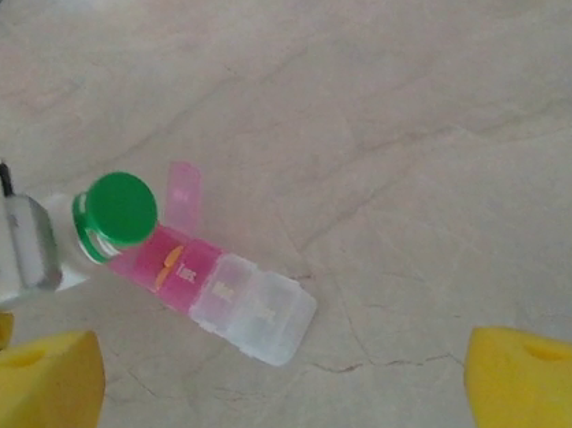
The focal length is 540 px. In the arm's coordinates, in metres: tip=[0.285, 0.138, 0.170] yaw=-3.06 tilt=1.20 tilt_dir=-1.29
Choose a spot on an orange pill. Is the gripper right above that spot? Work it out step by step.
Orange pill: pixel (166, 265)
Spot straight below the gripper: below the image
Offset right in the image: about -0.139 m
Offset up in the image: about 0.114 m
Image right, in the arm's axes = (cos(yaw), sin(yaw)) = (cos(-3.06), sin(-3.06)) = (-0.997, -0.082)
Image up, in the arm's axes = (-sin(yaw), cos(yaw)) = (0.082, -0.997)
Move = offset right * image right + offset up * image up = -0.139 * (-0.997, -0.082) + 0.114 * (0.082, -0.997) = (0.148, -0.102) m
Goal = tip + move = (0.285, 0.138) + (0.148, -0.102) = (0.433, 0.036) m
Distance to move = sqrt(0.148^2 + (-0.102)^2) = 0.180 m
Lined up (within 0.02 m)? 0.180 >= 0.02, so no
